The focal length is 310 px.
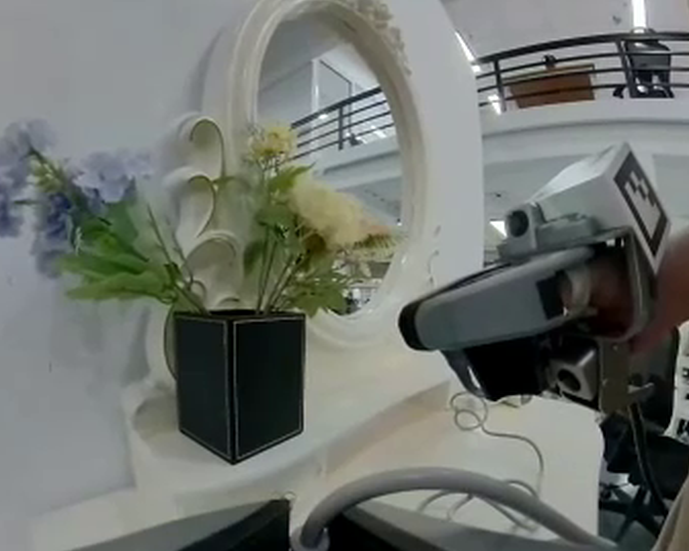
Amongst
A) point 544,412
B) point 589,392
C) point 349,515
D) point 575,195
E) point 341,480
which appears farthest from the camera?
point 544,412

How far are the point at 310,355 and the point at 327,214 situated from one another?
0.723 feet

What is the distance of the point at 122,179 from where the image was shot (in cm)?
20.0

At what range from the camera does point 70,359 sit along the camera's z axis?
0.789ft

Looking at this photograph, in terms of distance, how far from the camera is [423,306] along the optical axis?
0.15 meters

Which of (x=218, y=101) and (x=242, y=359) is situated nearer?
(x=242, y=359)

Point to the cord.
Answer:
[474,488]

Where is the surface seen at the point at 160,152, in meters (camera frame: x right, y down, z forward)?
(-0.196, -0.145, 0.311)

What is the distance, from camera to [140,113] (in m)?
0.30

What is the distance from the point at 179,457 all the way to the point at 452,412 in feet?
1.80

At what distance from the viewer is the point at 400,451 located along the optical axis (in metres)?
0.42

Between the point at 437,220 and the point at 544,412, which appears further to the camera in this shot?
the point at 437,220

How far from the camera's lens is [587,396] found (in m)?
0.15

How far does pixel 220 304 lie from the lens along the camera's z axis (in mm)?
333

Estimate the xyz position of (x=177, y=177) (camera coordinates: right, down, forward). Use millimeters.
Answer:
(-173, -112, 307)

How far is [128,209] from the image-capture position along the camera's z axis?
0.20m

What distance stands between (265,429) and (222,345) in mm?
86

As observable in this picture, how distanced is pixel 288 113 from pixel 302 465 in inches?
19.74
